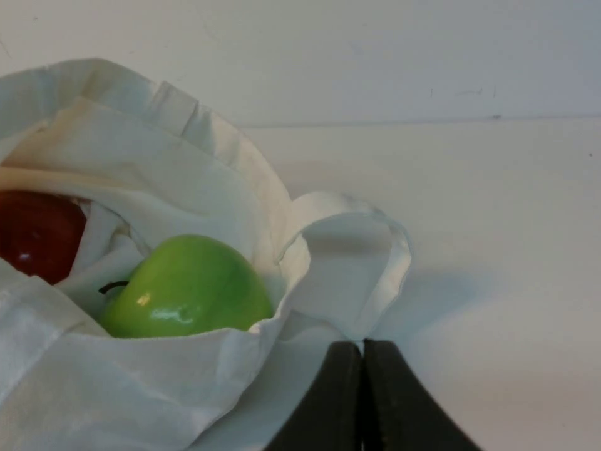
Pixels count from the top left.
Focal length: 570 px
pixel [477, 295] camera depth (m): 0.354
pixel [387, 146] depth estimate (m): 0.522
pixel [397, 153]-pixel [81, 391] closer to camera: pixel [81, 391]
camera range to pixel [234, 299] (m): 0.268
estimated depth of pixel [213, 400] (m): 0.233
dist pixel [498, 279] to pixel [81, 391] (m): 0.265
